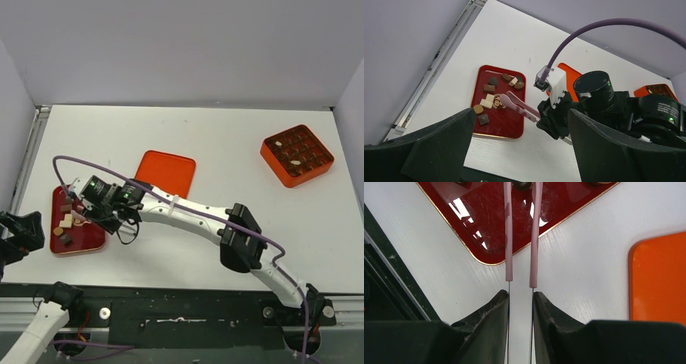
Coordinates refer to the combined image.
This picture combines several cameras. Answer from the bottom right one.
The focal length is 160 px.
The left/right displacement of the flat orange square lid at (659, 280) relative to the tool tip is 205 millimeters right.
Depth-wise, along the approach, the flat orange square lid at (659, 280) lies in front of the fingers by 66 millimeters.
